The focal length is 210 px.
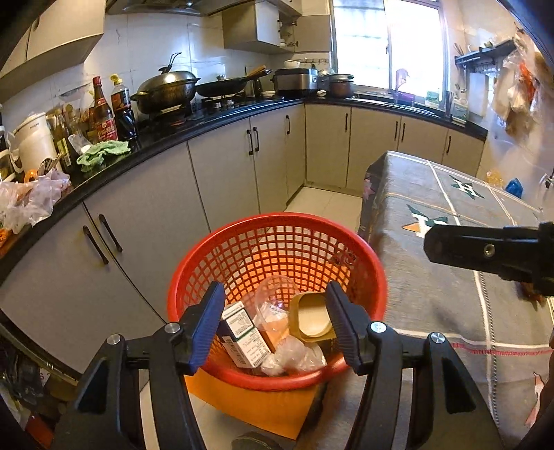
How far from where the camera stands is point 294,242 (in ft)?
0.92

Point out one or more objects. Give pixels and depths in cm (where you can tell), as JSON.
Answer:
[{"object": "orange flat board", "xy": [256, 405], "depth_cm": 22.9}, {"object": "wrinkled clear bag", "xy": [294, 356]}, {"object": "white-and-blue cardboard carton", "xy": [242, 334], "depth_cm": 21.5}, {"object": "round red plastic mesh basket", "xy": [375, 277]}, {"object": "gold rectangular tub", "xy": [311, 317], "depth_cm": 26.0}, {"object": "crumpled clear plastic cup", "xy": [273, 294]}]

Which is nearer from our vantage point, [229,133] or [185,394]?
[185,394]

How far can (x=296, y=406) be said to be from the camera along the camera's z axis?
8.91 inches

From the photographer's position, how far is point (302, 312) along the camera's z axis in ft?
0.84

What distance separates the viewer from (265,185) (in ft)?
3.95

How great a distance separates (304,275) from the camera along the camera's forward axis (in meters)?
0.30

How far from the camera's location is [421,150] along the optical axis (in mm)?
1183

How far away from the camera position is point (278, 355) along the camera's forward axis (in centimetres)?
22.1

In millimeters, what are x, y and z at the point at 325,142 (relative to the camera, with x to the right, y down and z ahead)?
(385, -682, 1524)

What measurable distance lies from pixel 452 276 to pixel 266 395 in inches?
11.55

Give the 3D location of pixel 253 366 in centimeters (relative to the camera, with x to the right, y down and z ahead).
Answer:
(-2.5, 15.2, 20.3)

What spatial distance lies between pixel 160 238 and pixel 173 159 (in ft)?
0.86

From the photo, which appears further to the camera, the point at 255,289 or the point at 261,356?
the point at 255,289

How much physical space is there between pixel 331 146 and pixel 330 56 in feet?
3.25

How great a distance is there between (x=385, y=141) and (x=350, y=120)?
0.985ft

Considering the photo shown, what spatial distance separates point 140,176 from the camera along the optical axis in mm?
501

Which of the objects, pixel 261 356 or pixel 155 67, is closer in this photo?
pixel 261 356
